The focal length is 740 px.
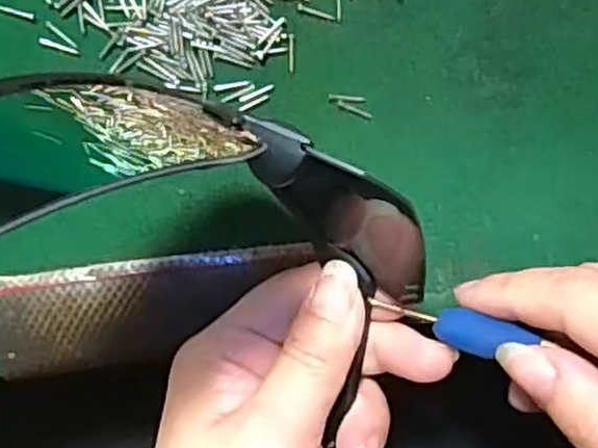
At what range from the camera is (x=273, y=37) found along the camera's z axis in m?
0.233

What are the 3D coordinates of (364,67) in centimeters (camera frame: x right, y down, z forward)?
(2.2, -5.2, 23.7)

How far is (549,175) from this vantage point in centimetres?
24.5

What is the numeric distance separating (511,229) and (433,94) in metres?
0.053

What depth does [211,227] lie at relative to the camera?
249mm

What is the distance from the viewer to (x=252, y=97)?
23.8 centimetres

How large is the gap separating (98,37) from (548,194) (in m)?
0.157

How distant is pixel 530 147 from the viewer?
24.3 cm

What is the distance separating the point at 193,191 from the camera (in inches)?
9.64

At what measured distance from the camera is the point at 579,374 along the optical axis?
0.636 ft

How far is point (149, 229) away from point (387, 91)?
3.57 inches

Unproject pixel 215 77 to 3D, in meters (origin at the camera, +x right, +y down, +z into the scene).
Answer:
(-0.027, -0.048, 0.236)

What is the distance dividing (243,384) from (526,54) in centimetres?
13.7

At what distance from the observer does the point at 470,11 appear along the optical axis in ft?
0.764

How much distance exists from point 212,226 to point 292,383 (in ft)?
0.211

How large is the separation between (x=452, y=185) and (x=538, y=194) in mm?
29

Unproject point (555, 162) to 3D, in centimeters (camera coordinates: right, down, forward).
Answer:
(8.7, -2.1, 24.4)

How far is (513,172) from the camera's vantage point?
24.5 centimetres
